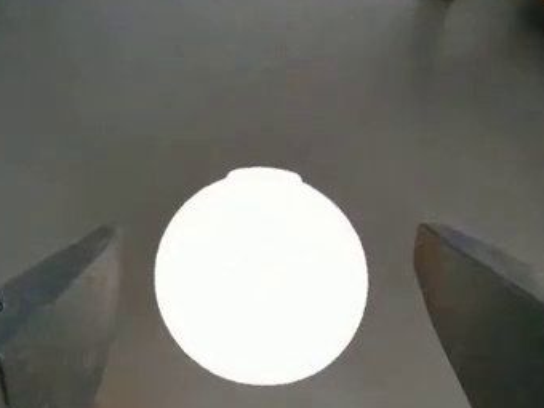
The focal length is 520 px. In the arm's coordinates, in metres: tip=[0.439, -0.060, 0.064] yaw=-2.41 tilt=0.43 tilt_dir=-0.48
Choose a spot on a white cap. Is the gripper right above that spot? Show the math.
White cap: pixel (261, 276)
Spot straight below the gripper: (283, 254)
Gap right in the image ~ -0.005 m
Gap up in the image ~ -0.005 m
Image right, in the arm's axes = (cos(yaw), sin(yaw)) = (cos(-2.41), sin(-2.41)) = (-0.744, -0.668)
Image up, in the arm's axes = (-sin(yaw), cos(yaw)) = (0.668, -0.744)
Move = gap right * image right + gap up * image up = -0.005 * (-0.744, -0.668) + (-0.005) * (0.668, -0.744) = (0.000, 0.007) m
Target = tip + move = (0.439, -0.060) + (0.000, 0.007) = (0.439, -0.053) m
Distance to move = sqrt(0.000**2 + 0.007**2) = 0.007 m
Lined up (within 0.02 m)? 0.007 < 0.02, so yes
